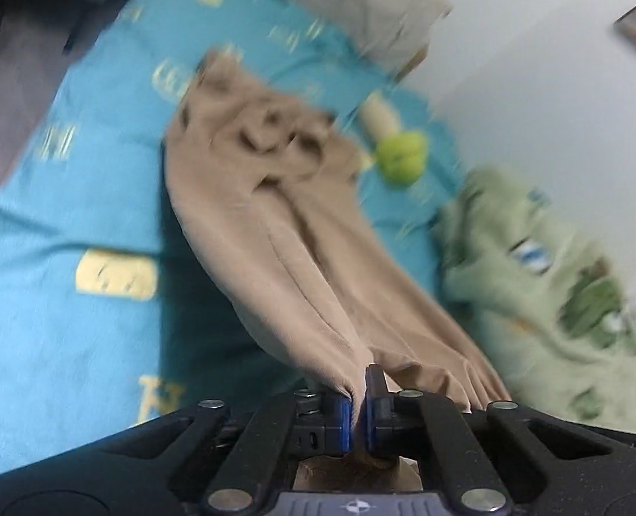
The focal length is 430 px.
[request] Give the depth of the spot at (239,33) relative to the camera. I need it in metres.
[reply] 0.745 metres
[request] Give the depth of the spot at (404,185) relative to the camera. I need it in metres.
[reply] 0.880 metres
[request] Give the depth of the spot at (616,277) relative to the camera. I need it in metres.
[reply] 0.666 metres
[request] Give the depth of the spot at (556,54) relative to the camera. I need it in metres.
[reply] 1.248 metres
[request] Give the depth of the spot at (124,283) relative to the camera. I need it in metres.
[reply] 0.322 metres
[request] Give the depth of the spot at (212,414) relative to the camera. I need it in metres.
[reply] 0.091 metres
